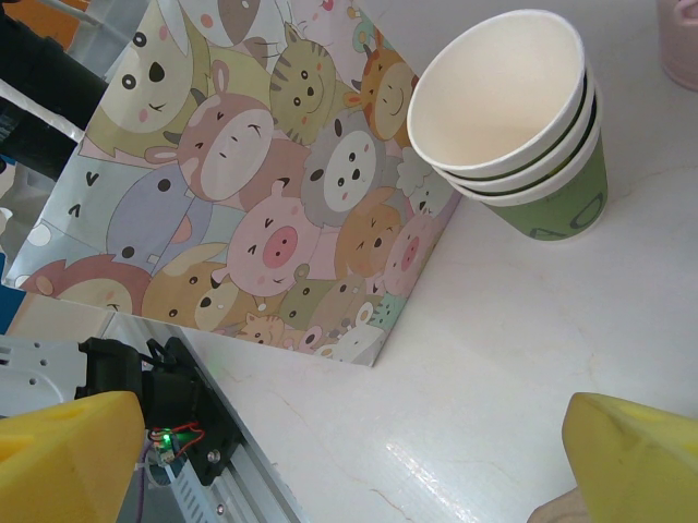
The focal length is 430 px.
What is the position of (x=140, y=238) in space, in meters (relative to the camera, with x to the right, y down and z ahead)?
(-0.095, -0.011, 0.196)

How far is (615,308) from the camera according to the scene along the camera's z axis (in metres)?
0.271

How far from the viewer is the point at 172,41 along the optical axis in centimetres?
17.3

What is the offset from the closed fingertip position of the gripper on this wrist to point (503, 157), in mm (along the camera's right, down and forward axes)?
(69, -80, 97)

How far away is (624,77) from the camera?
31.1 cm

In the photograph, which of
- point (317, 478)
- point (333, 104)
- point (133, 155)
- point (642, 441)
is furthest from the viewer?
point (317, 478)

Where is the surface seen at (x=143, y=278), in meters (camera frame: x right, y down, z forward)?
(-0.098, 0.008, 0.206)

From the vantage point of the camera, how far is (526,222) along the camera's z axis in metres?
0.264

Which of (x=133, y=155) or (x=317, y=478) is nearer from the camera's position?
(x=133, y=155)

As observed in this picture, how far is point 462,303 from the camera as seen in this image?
337 millimetres

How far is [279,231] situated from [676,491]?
0.206 meters

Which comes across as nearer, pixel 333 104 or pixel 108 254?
pixel 108 254

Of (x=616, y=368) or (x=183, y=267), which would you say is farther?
(x=616, y=368)

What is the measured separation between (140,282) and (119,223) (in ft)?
0.106

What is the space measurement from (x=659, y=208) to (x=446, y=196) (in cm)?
14.1

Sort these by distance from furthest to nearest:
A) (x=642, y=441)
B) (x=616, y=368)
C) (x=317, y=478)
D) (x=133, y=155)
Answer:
(x=317, y=478) > (x=616, y=368) > (x=133, y=155) > (x=642, y=441)

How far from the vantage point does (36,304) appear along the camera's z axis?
0.654m

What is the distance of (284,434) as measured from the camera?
1.344ft

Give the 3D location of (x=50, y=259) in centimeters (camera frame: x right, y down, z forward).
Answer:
(-12.4, -0.1, 17.8)

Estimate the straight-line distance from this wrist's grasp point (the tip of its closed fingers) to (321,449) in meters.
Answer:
0.315

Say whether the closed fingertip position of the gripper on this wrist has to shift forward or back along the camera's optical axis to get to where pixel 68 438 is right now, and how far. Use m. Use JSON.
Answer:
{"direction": "back", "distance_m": 0.022}

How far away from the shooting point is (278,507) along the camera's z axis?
389mm

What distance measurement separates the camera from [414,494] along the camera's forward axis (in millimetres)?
314

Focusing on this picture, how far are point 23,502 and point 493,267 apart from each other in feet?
1.027

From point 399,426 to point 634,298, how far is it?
0.623ft

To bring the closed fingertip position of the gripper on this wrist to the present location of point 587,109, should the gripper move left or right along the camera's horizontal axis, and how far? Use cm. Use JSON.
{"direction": "right", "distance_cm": 10.8}

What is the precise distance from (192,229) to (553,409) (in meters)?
0.246
